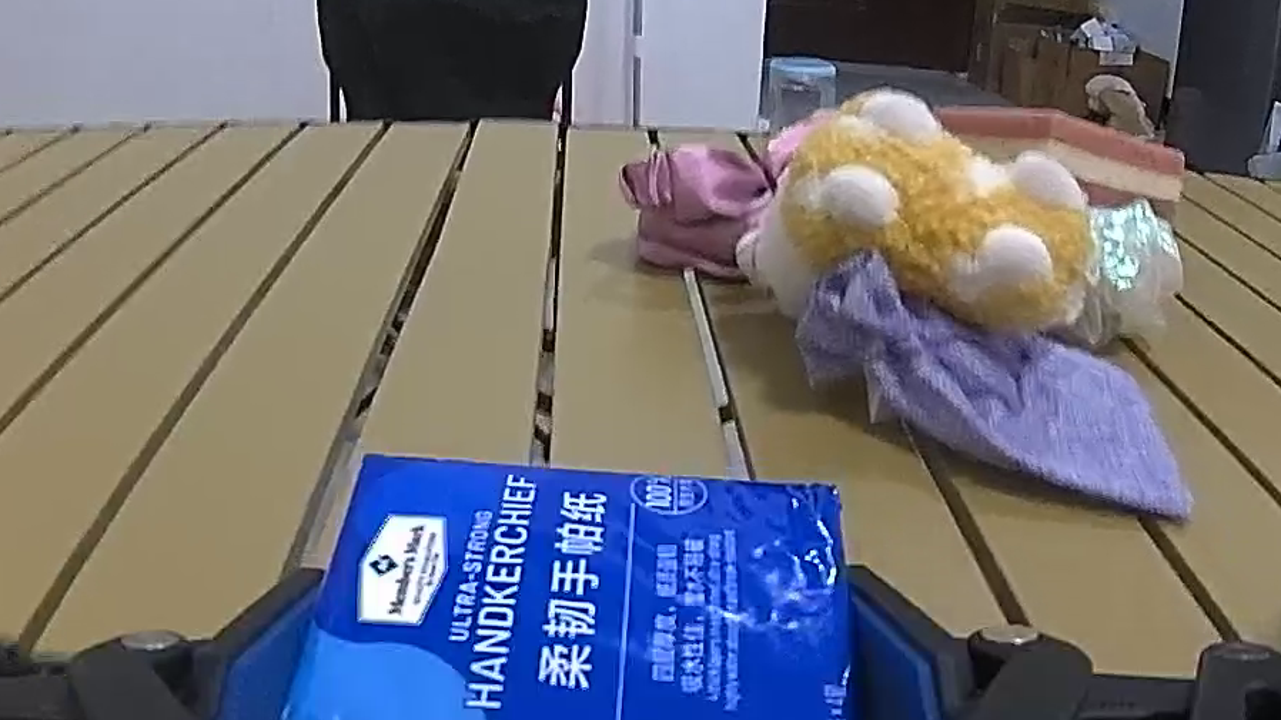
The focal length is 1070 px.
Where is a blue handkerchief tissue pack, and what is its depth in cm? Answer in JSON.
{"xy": [589, 630], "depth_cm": 13.0}
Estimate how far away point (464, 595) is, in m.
0.135
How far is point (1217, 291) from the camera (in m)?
0.465
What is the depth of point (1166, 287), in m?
0.376
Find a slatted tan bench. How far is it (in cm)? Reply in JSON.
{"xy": [44, 372], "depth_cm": 34.9}
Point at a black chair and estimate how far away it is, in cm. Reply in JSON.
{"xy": [455, 24], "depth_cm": 136.8}
